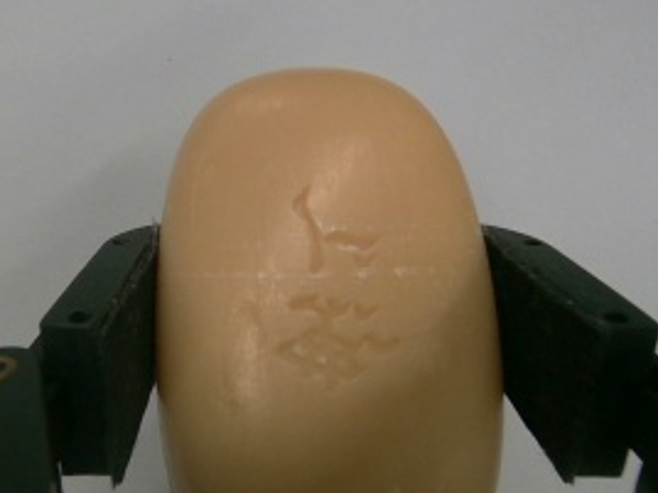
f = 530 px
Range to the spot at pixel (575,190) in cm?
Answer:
In camera coordinates, the spot at pixel (575,190) has a depth of 17.9 centimeters.
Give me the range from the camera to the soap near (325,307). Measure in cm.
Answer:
The scene depth at the soap near (325,307) is 7.7 centimeters.
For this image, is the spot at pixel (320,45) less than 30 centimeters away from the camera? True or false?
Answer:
True.
